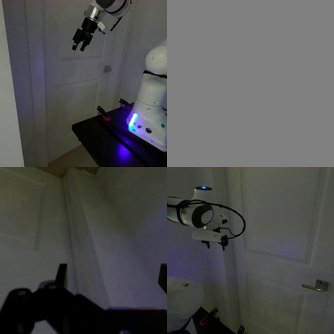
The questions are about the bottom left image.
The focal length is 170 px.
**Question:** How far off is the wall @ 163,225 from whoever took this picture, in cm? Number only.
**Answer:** 54.5

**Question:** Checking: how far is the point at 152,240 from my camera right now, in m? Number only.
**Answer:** 0.563

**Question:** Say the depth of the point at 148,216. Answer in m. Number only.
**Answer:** 0.608

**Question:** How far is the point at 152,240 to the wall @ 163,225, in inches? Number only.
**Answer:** 2.2

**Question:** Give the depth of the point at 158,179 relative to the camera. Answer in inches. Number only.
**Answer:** 24.8

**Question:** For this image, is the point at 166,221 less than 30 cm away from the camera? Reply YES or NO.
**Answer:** NO

